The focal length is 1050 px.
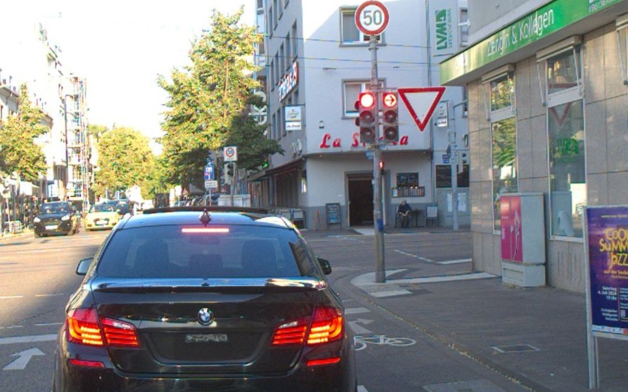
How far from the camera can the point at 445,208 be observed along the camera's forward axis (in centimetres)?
4764

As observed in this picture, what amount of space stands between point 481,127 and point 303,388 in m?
13.6

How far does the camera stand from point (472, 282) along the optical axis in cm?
1701

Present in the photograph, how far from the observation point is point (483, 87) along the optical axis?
1819 cm

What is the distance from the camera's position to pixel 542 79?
15461 mm

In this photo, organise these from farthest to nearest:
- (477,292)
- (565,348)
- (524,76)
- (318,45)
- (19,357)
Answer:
1. (318,45)
2. (524,76)
3. (477,292)
4. (19,357)
5. (565,348)

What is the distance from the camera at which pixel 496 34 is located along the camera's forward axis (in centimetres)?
1641

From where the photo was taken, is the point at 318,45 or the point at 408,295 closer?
the point at 408,295

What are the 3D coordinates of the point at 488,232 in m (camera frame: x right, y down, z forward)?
(3.04, 0.61, 18.67)

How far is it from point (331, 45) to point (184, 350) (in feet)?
139

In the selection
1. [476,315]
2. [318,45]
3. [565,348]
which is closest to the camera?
[565,348]

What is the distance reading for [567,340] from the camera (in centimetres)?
1008

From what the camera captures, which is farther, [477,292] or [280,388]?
[477,292]

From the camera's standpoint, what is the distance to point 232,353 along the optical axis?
5.66 meters

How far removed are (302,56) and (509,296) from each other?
3413 cm

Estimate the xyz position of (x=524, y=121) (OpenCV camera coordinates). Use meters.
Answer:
(3.24, -1.10, 16.58)

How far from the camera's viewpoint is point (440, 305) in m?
13.9

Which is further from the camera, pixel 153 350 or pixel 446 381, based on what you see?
pixel 446 381

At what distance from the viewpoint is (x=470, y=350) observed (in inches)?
399

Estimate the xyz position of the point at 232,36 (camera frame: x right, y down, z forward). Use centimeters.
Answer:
(-389, -725, 4982)

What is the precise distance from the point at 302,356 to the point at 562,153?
10.4 m

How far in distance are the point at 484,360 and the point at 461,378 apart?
80 cm

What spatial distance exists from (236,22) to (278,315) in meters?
45.7
